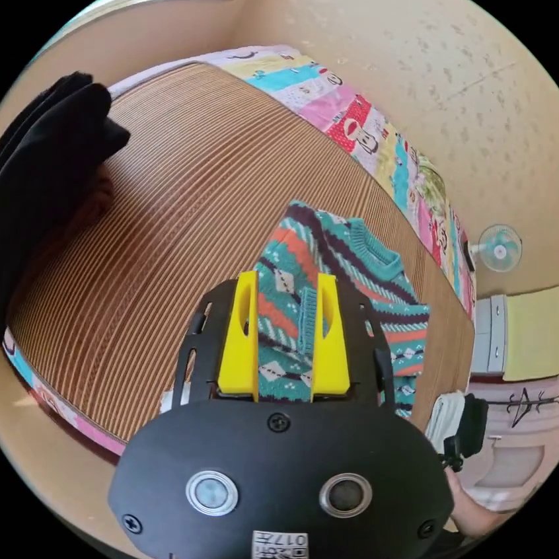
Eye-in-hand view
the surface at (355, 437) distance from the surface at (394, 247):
555 millimetres
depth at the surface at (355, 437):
40 millimetres
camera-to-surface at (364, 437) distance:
40 millimetres
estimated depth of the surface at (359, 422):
44 millimetres
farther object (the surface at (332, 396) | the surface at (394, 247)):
the surface at (394, 247)
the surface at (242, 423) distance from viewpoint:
46 millimetres
